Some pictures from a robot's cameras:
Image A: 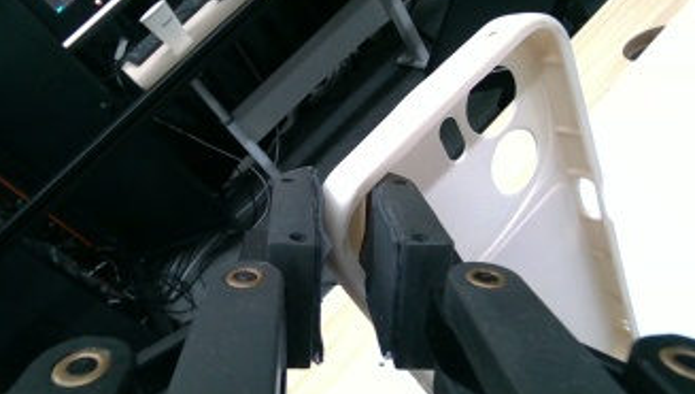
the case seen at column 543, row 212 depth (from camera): 0.15 meters
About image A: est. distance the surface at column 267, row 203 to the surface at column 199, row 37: 0.78 meters
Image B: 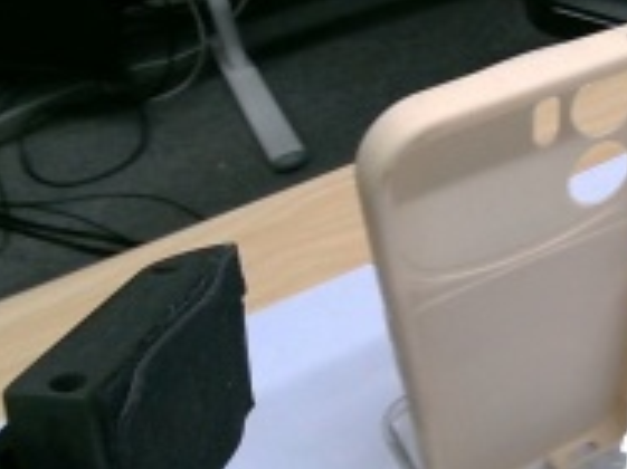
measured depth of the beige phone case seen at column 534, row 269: 0.18 meters
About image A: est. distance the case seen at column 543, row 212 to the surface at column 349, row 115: 1.72 meters
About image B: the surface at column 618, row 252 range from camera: 0.19 meters
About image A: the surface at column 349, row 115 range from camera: 1.84 meters
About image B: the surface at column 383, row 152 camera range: 0.14 meters
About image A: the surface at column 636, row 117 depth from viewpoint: 0.38 meters
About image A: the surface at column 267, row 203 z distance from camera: 1.72 meters
